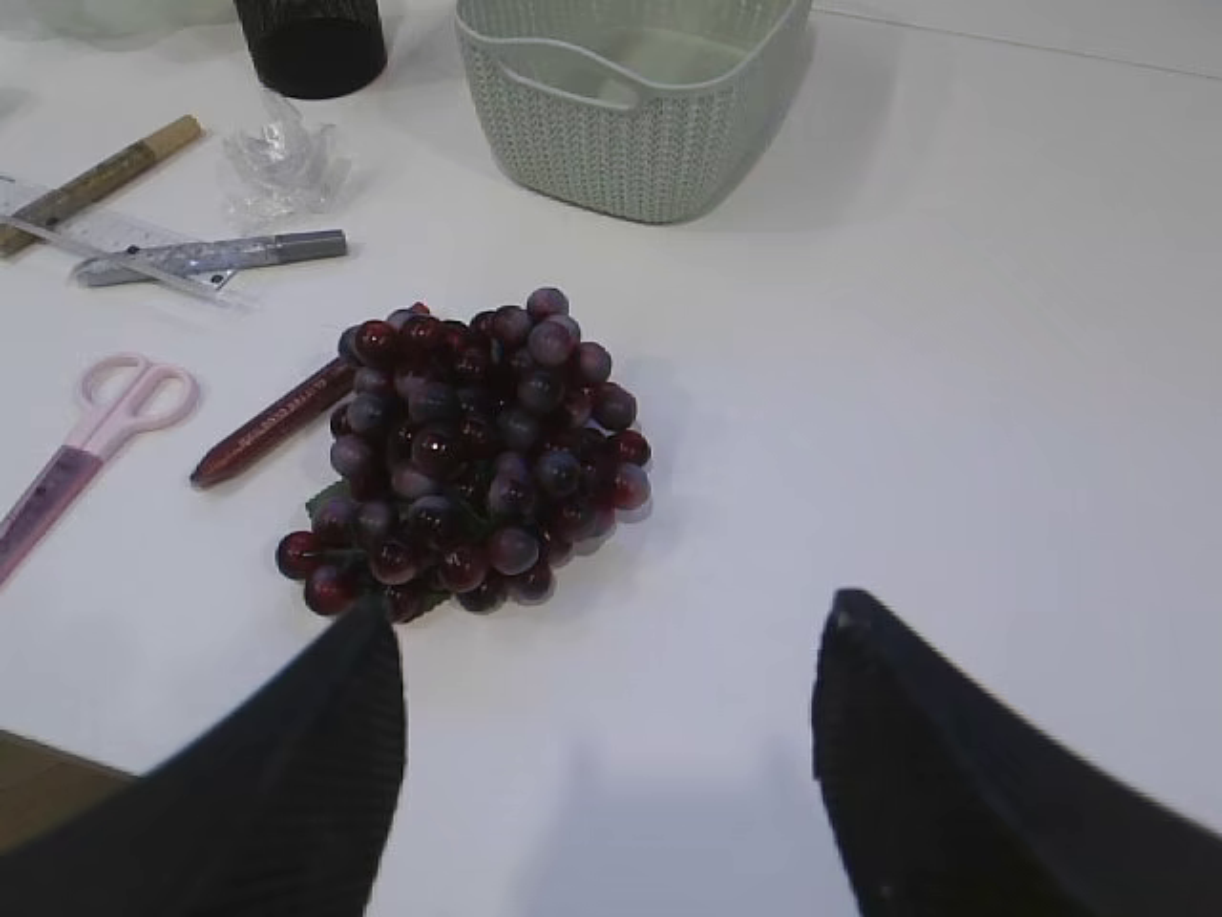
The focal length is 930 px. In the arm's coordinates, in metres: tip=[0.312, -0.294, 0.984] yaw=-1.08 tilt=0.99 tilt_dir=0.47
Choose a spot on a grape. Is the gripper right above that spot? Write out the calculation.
Grape: pixel (466, 459)
Where the gripper would land: (570, 860)
Offset right in the image ≈ -0.040 m
Offset up in the image ≈ 0.129 m
Image right, in the arm's axes = (cos(yaw), sin(yaw)) = (cos(-1.08), sin(-1.08)) = (0.471, -0.882)
Image up, in the arm's axes = (-sin(yaw), cos(yaw)) = (0.882, 0.471)
Move = offset right * image right + offset up * image up = -0.040 * (0.471, -0.882) + 0.129 * (0.882, 0.471) = (0.095, 0.096) m
Goal = tip + move = (0.312, -0.294) + (0.095, 0.096) = (0.407, -0.198) m
Length of the move = sqrt(0.095^2 + 0.096^2) = 0.135 m
Lined up (within 0.02 m)? 0.135 >= 0.02, so no
